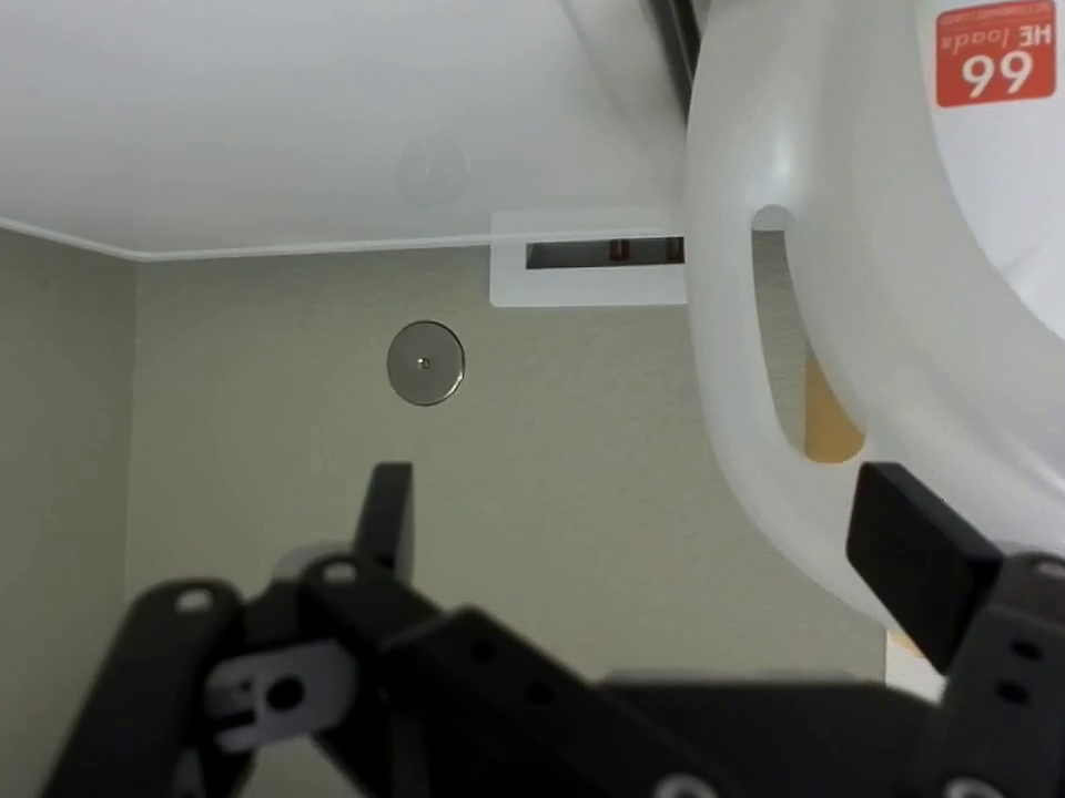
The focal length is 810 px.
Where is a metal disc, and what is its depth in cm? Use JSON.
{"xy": [423, 356], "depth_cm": 93.8}
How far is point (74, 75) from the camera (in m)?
0.443
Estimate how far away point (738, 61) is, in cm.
25.2
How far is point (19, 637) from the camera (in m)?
0.947
